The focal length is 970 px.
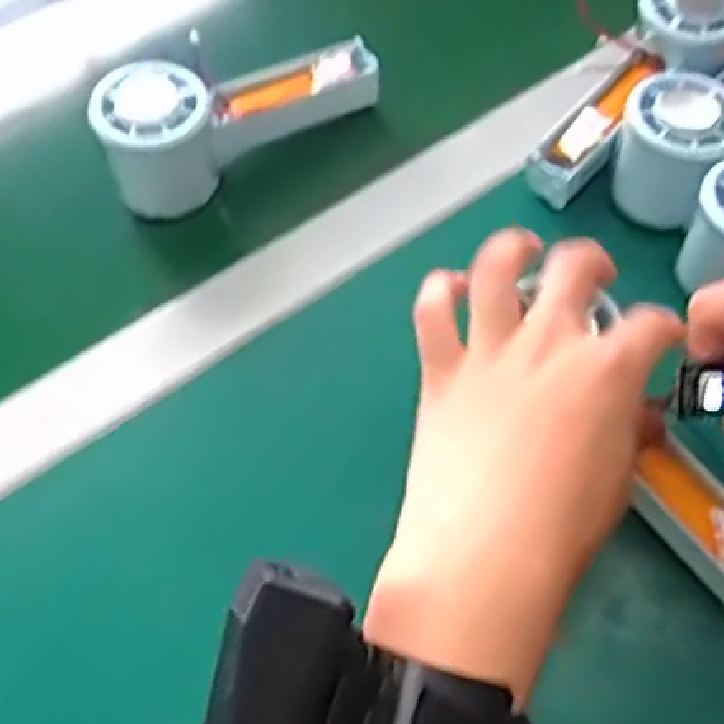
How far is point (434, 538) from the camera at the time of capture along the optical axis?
0.994ft

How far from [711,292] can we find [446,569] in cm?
15.2

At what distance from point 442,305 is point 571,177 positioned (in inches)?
5.50

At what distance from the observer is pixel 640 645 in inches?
15.79

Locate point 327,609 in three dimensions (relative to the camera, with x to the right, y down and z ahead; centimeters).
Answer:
(-0.9, 7.0, 28.4)

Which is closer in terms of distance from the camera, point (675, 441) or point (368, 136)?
point (675, 441)

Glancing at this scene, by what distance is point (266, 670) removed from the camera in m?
0.28

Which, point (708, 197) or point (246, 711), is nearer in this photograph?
point (246, 711)

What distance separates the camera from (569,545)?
30.2 cm

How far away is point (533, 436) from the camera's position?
1.043ft

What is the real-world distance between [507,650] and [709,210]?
223 millimetres

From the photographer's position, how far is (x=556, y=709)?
0.40 m

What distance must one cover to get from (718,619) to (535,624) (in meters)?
0.14

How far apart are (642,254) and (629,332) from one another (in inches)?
6.46

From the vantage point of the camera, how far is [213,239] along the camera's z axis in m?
0.57

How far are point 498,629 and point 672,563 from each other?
0.453 feet

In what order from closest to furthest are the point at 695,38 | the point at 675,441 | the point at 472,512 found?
the point at 472,512
the point at 675,441
the point at 695,38

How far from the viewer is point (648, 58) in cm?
48.8

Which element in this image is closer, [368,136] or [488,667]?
[488,667]

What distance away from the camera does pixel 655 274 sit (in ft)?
1.61

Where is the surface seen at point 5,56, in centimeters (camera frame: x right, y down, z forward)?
(-57.1, -49.2, 157.7)

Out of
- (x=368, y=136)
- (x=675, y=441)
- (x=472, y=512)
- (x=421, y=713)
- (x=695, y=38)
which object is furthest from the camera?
(x=368, y=136)

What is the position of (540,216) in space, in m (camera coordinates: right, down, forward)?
(0.093, -0.076, 0.498)
